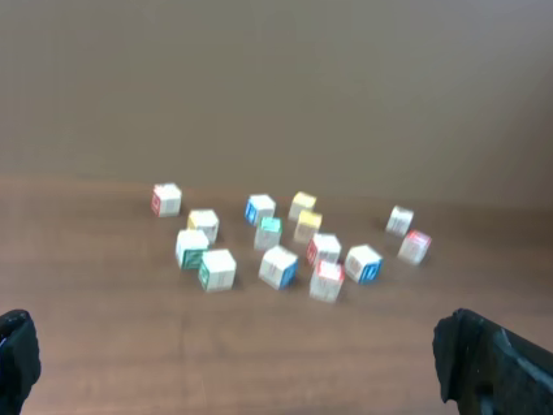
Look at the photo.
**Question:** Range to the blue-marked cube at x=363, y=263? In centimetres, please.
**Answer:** Approx. 51.1 cm.

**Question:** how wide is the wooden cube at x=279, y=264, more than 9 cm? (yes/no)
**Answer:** No.

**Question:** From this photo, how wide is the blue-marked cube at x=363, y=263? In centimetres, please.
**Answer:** Approx. 4.4 cm.

